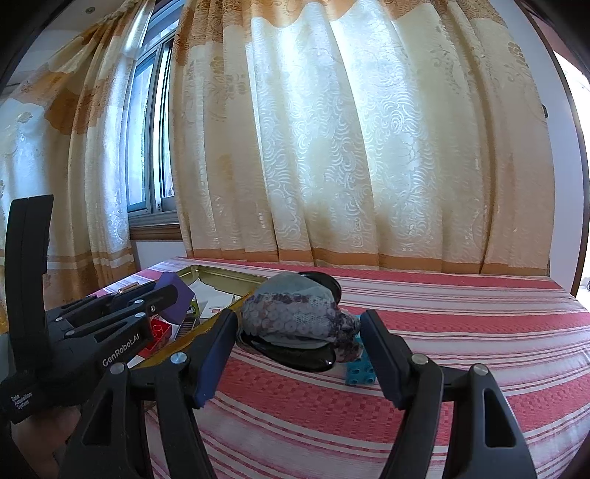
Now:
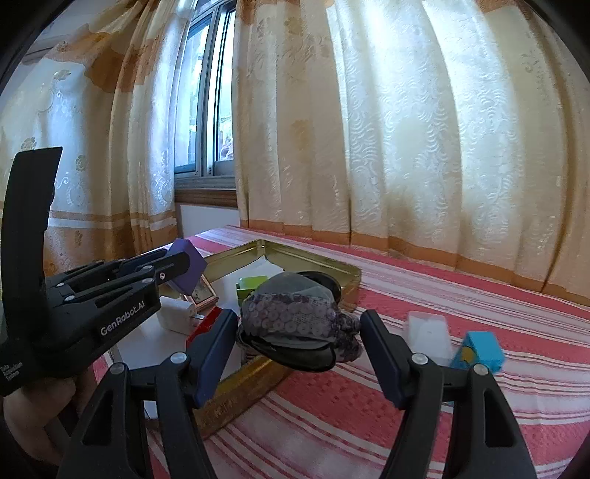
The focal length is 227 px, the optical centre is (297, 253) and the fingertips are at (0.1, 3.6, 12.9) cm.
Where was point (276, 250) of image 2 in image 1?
[208, 273]
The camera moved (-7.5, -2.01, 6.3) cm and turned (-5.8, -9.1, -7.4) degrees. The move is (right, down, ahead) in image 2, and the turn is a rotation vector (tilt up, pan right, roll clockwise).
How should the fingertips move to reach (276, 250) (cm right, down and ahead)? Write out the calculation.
Same point in image 1: (208, 273)
Lens distortion: too large to triangulate
Depth: about 38.2 cm
Right of the camera = (x - centre x) * depth / focal length = (276 - 297) * 38.2 / 227 = -3.5 cm
Down from the camera = (y - centre y) * depth / focal length = (250 - 253) * 38.2 / 227 = -0.5 cm
Offset = (right, down, depth) - fingertips = (-3.5, -0.5, 38.2) - (0.1, 3.6, 12.9) = (-3.6, -4.1, 25.3) cm
Would closing now pinch that exact spot? no
